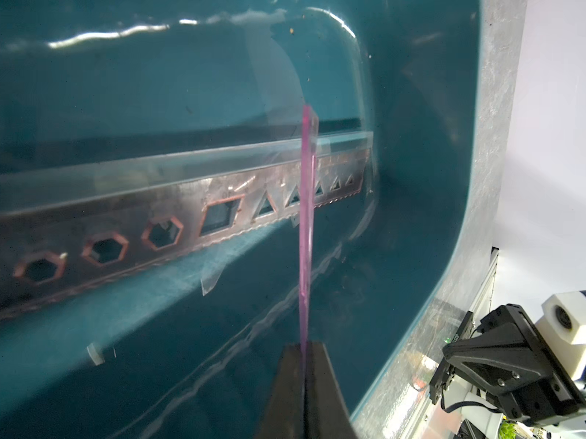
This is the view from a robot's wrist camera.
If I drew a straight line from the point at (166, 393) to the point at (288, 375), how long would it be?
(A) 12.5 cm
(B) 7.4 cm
B

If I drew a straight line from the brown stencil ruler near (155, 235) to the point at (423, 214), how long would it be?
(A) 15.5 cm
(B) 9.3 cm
A

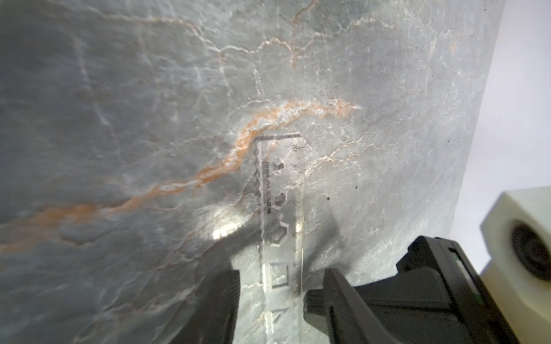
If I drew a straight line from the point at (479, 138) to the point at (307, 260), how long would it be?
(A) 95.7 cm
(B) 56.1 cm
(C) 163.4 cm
B

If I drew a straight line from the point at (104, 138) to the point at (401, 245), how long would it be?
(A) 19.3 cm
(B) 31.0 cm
B

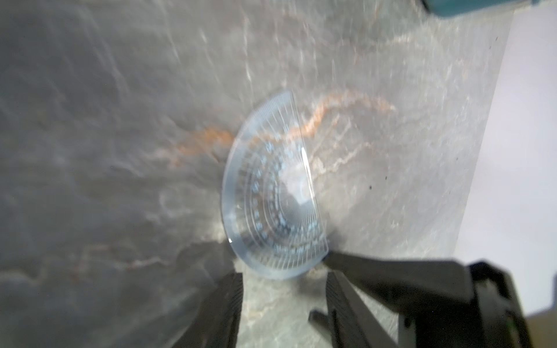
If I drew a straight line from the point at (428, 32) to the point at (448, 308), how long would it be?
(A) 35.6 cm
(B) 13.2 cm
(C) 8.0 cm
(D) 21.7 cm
D

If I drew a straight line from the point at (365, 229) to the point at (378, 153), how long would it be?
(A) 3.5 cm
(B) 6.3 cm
B

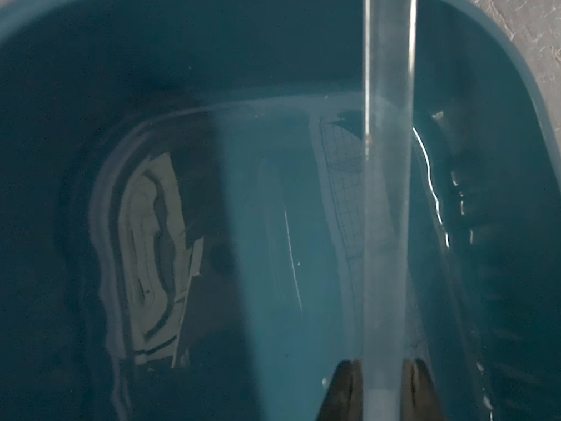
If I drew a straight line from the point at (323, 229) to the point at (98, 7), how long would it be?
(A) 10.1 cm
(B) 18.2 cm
A

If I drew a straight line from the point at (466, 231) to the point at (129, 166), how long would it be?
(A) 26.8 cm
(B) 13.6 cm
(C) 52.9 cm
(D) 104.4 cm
B

